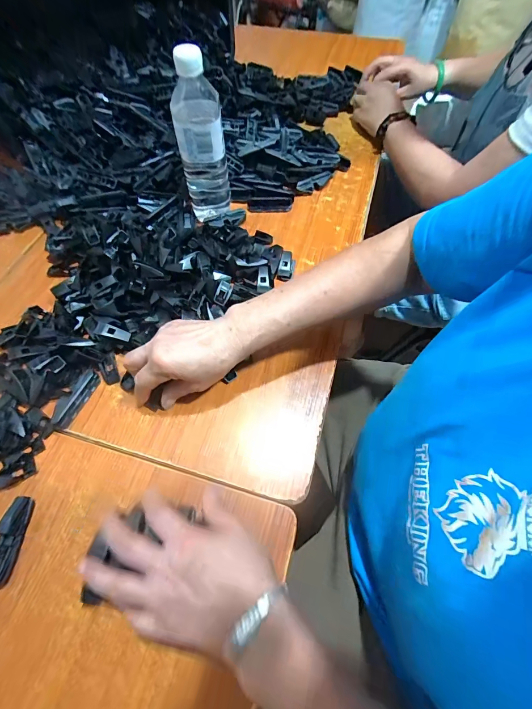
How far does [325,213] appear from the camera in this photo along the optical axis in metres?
0.553

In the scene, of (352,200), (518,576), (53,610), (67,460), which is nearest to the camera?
(518,576)

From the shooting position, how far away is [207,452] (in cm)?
35.4

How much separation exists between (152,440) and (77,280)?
0.237m

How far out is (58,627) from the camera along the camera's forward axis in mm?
284

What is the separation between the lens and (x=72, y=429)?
1.215 ft

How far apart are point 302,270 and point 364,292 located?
0.177m

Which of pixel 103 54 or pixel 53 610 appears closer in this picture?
pixel 53 610

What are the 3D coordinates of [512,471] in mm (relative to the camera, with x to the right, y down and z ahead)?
(143, 67, 187)

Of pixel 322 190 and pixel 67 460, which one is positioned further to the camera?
pixel 322 190

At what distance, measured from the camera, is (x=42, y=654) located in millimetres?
277

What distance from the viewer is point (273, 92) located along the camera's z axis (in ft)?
2.237

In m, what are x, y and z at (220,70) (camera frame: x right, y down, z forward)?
(-0.092, -0.572, 0.650)

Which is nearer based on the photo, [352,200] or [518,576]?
[518,576]

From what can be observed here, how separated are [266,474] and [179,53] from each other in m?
0.482

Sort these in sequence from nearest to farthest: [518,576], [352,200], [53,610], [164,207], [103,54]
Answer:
[518,576]
[53,610]
[164,207]
[352,200]
[103,54]

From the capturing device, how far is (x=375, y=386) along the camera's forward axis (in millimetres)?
462

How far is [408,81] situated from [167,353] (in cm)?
82.5

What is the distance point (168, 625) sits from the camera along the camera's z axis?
0.249 metres

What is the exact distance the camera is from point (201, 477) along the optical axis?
13.49 inches

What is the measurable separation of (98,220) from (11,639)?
1.652 ft

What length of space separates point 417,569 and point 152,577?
0.201 m

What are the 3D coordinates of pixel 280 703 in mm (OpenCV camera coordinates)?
(9, 227, 210)
